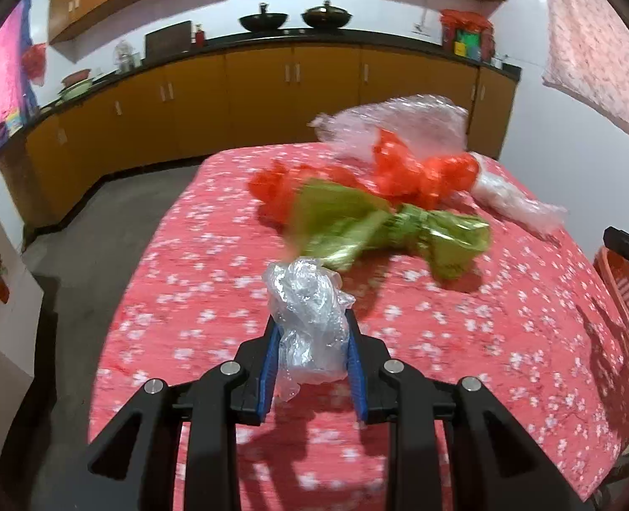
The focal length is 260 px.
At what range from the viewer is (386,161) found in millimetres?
251

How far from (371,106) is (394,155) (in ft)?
0.253

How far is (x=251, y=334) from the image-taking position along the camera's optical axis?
0.162 m

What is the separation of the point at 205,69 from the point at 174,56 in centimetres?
22.8

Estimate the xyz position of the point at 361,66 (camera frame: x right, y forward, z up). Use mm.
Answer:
(263, 1152, 1060)

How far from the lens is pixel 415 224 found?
202 mm

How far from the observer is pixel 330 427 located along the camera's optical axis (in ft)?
0.389

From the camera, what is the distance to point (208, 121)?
4.351 feet

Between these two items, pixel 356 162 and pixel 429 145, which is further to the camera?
pixel 356 162

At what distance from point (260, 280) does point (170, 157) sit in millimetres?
1705

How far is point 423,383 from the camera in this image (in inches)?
2.63

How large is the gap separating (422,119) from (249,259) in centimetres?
23.3

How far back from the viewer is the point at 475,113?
51.24 inches

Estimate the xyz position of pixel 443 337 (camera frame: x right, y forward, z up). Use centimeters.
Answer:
(8.8, 15.5, -5.6)

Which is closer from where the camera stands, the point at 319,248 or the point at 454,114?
the point at 319,248

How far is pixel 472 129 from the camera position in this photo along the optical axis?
1386 mm

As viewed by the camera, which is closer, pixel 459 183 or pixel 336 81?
pixel 459 183

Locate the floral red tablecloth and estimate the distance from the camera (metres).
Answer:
[230,300], 0.182 metres
